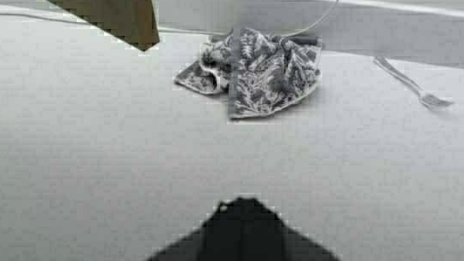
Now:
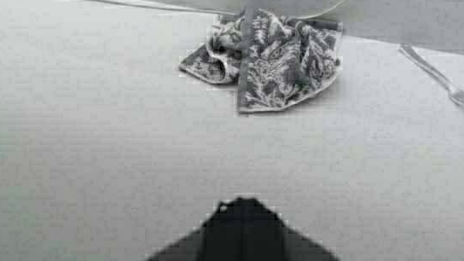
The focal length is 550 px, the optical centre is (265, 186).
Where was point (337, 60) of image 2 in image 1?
[317, 70]
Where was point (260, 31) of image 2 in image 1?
[247, 47]
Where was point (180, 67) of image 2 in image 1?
[175, 81]
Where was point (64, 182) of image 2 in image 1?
[71, 184]
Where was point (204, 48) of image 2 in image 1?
[197, 63]
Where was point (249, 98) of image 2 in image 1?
[239, 106]
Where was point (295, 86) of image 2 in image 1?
[280, 94]
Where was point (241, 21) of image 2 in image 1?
[230, 39]
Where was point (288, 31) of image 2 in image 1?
[273, 45]
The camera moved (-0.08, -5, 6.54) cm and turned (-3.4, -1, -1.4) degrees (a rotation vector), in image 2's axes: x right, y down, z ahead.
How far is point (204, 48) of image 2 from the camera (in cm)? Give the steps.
In image 1: (197, 63)
Lens distortion: small
Corrected for the turn = (197, 63) rotated by (3.4, 1, 1.4) degrees = (209, 27)
Parallax in y = 27 - 48 = -21 px
Pixels from centre = 27 - 186 = -159 px
Depth = (focal length * move down - pixels from centre * move ahead) / parallax = (550 * (-5) - (-159) * 6.54) / (-21) = (-2750 - (-1039.86)) / (-21) = -1710.14 / (-21) = 81.4 cm
